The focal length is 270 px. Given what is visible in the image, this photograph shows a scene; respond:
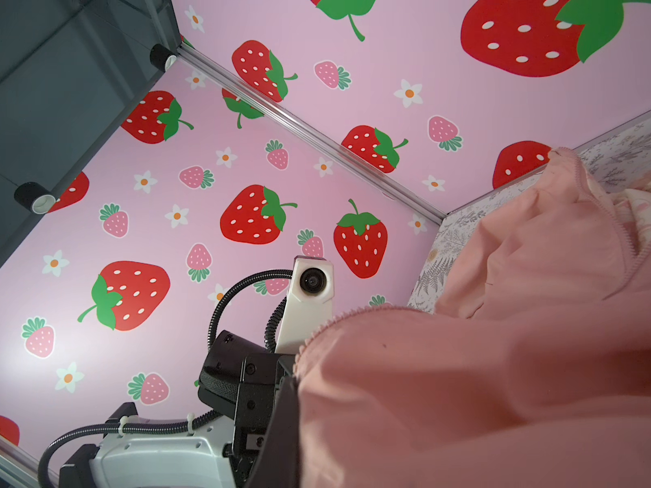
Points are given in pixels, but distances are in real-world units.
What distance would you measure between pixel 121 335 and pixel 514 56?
0.963m

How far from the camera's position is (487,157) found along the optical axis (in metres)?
0.639

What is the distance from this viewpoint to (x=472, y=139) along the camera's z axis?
619 millimetres

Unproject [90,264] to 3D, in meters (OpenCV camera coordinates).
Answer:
(-0.608, 0.051, 0.652)

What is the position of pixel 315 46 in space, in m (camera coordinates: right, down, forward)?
(-0.025, -0.418, 0.611)

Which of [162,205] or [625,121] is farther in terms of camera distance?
[162,205]

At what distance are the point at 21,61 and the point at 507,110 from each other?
3.330 metres

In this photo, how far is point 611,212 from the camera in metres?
0.306

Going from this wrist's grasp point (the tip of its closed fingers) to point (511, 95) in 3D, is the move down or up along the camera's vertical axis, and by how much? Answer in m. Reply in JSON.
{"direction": "up", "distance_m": 0.293}

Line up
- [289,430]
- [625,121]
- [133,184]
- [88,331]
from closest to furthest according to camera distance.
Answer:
1. [289,430]
2. [625,121]
3. [88,331]
4. [133,184]

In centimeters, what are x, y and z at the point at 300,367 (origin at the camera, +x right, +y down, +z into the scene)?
(-0.9, 3.9, 9.3)

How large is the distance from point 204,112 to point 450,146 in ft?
2.272

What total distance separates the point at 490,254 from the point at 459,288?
0.226ft

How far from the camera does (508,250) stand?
1.293 feet

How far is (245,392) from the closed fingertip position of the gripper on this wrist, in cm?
12.9

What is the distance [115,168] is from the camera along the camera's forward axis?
70.9 cm

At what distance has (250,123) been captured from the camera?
0.827m

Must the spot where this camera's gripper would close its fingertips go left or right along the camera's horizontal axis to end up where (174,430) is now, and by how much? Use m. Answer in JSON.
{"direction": "left", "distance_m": 0.162}

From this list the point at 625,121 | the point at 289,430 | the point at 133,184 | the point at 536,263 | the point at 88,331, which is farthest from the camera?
the point at 133,184

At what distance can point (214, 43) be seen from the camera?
0.746m

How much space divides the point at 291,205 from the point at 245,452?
2.158 ft

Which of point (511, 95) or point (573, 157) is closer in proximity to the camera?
point (573, 157)

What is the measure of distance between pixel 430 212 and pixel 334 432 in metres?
0.871

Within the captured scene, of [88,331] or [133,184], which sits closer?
[88,331]

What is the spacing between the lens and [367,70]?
60.2cm

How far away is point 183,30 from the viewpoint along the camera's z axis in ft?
2.500

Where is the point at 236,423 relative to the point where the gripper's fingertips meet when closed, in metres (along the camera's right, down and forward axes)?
(-0.055, 0.073, 0.100)
